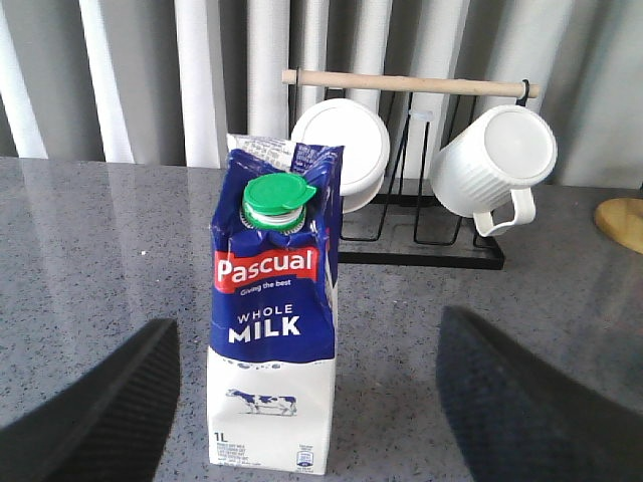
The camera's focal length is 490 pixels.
1. How far does the camera sit from the spot at pixel <103, 246> in millimeters?
504
2. How far does the camera sit from the spot at pixel <318, 125> in millimeters?
422
3. How far does the camera sit from the spot at pixel <598, 399> in millimeters?
74
